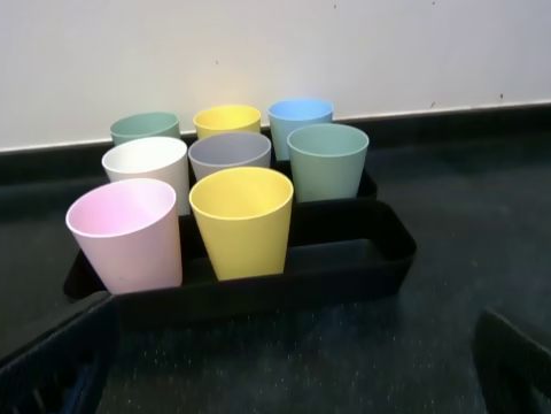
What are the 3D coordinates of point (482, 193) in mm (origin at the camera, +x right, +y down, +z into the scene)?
(231, -15, 412)

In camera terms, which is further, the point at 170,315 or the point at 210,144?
the point at 210,144

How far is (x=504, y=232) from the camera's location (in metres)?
0.35

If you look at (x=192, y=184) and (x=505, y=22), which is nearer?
(x=192, y=184)

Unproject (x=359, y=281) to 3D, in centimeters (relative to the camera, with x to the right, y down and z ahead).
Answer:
(6.3, 5.5, 27.6)

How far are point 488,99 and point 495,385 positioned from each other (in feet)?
1.69

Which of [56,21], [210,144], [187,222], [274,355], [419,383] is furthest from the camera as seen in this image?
[56,21]

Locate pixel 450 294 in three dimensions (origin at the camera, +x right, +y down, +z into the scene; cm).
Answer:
(13.9, 7.0, 29.3)

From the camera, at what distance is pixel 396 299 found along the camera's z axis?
29.2 cm

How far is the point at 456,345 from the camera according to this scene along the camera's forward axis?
254 millimetres

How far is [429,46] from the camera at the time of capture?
45.5 centimetres

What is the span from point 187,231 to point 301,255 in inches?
4.12

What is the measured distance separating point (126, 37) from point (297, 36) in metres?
0.19

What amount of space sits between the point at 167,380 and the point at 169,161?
0.630ft

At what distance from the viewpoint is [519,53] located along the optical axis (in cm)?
47.6

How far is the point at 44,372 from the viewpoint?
0.227ft

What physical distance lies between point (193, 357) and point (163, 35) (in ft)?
1.13

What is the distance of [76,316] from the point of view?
0.267 ft

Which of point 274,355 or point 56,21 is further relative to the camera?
point 56,21

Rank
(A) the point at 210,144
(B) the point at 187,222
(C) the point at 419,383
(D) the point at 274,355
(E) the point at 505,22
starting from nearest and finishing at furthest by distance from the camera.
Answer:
(C) the point at 419,383 < (D) the point at 274,355 < (B) the point at 187,222 < (A) the point at 210,144 < (E) the point at 505,22

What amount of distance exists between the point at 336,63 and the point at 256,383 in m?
0.37

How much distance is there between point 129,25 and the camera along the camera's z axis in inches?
16.10

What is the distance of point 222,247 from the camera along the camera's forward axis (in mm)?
259
